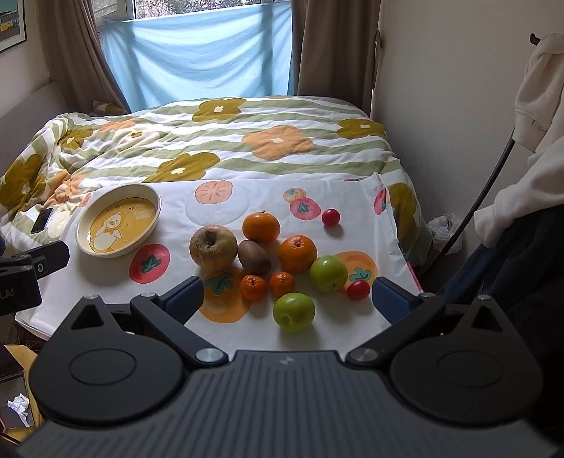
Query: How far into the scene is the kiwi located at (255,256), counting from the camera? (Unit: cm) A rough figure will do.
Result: 38 centimetres
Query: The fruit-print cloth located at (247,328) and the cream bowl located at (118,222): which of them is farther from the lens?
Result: The cream bowl
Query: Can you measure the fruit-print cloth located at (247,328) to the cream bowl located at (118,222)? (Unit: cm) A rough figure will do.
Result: 34 centimetres
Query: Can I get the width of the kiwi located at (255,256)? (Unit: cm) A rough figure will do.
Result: 4 centimetres
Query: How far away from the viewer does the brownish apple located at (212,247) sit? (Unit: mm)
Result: 365 millimetres
